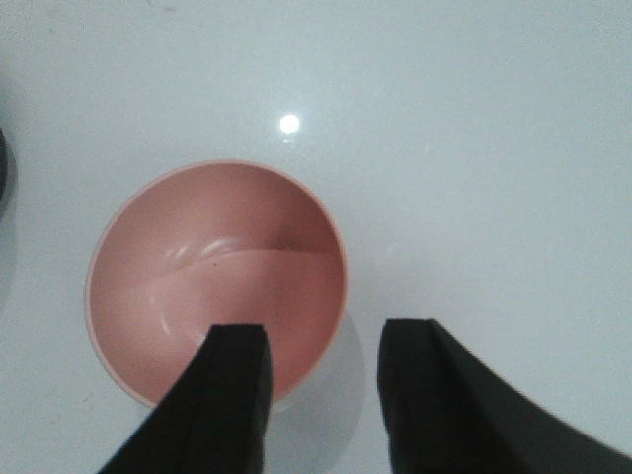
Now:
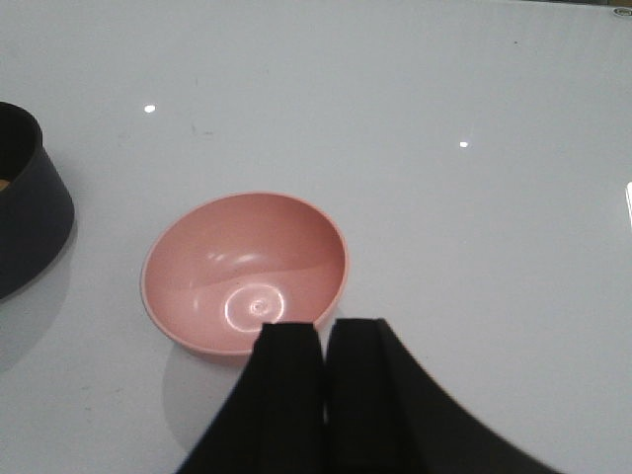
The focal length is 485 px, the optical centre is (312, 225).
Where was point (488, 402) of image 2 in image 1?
hidden
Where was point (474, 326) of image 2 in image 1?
[502, 334]
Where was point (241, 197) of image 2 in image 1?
[206, 168]
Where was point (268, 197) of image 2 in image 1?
[242, 169]
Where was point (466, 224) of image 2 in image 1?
[511, 179]
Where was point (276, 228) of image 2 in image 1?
[257, 205]
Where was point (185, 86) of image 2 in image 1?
out of view
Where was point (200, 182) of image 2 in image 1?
[162, 96]
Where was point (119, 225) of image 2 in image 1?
[61, 165]
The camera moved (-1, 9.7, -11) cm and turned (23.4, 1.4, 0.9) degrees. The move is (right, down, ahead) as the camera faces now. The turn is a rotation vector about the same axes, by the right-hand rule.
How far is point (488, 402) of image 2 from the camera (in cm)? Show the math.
Match in image 1: hidden, so can't triangulate
Depth by eye ~ 31.0 cm
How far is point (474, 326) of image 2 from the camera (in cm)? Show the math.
Match in image 1: (502, 334)
Lens distortion: small
Corrected for the turn = (502, 334) rotated by (-23.4, -1.4, -0.9) degrees = (529, 572)
Shift in y = 572 - 326 = 246 px
Pixels from centre = 572 - 225 = 347 px
Depth = (focal length * move down - pixels from centre * move ahead) / shift = (485 * 9.7 - 347 * (-11)) / 246 = (4704.5 - (-3817)) / 246 = 8521.5 / 246 = 34.6 cm
